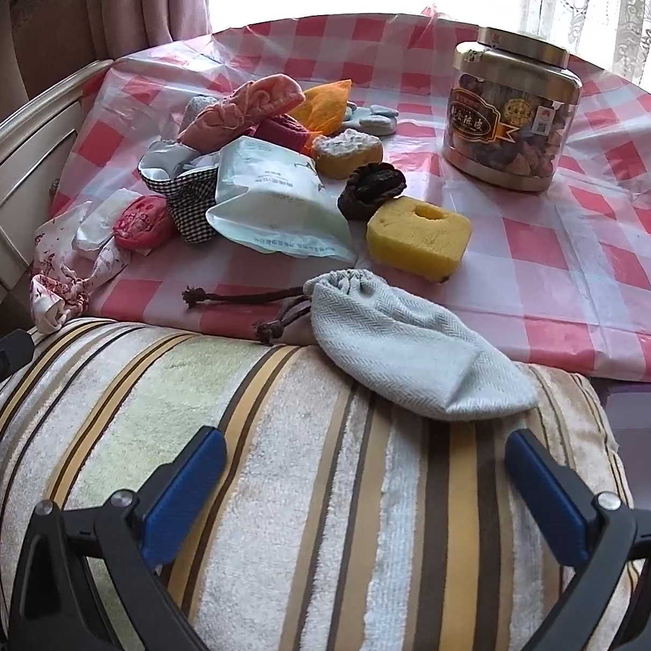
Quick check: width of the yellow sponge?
6.6 cm.

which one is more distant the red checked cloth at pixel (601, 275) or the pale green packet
The red checked cloth.

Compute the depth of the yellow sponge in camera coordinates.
20.7 cm.

